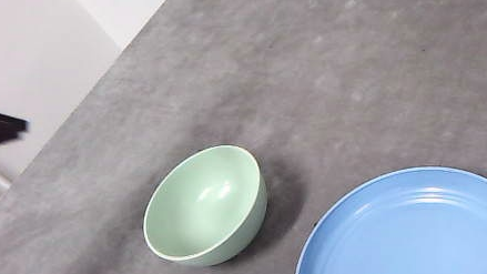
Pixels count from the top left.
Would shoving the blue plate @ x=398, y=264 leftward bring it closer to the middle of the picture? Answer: Yes
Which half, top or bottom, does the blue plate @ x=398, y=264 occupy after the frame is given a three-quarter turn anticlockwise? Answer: Bottom
